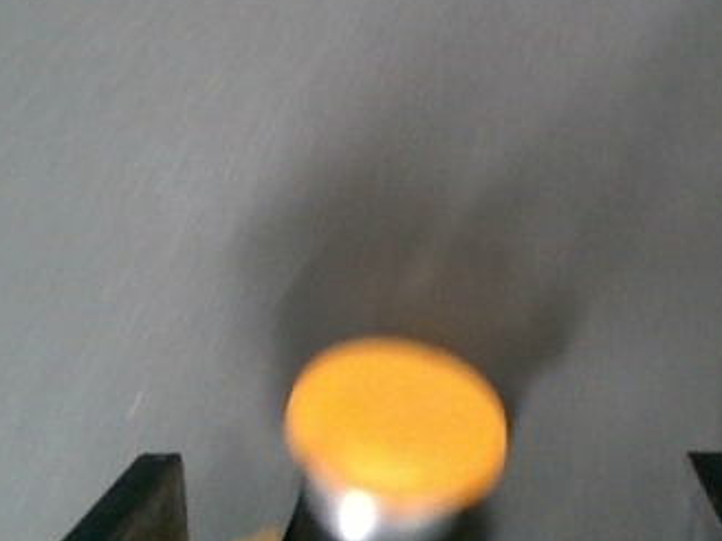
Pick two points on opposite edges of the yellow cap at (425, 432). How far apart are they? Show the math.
Physical size ~ 4.0 cm
Opposite edges: (293, 389), (504, 459)
Size in the image = sqrt((504 - 293)**2 + (459 - 389)**2) = 222 px
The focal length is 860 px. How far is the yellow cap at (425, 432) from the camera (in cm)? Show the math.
Depth = focal length * physical size / size in the image = 860 * 4.0 / 222 = 15.5 cm
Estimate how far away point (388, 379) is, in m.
0.155
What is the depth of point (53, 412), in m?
0.176
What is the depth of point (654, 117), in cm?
15.6
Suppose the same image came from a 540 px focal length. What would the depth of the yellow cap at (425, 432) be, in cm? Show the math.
Depth = focal length * physical size / size in the image = 540 * 4.0 / 222 = 9.7 cm
